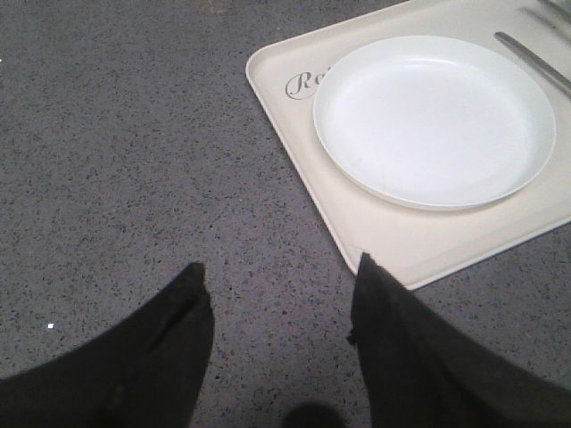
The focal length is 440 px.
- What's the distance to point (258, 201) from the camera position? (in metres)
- The camera sees point (258, 201) at a depth of 0.333 m.
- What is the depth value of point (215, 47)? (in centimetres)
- Looking through the camera, point (215, 47) is about 44.2 cm away.
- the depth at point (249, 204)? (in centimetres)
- The distance from the camera to point (249, 204) is 33.2 cm.
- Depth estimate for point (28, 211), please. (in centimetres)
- The distance from the camera to point (28, 211) is 34.1 cm.
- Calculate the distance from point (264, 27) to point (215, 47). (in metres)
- The direct distance between point (264, 27) and point (215, 47) works out to 0.057 m.
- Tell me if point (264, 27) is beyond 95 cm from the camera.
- No.
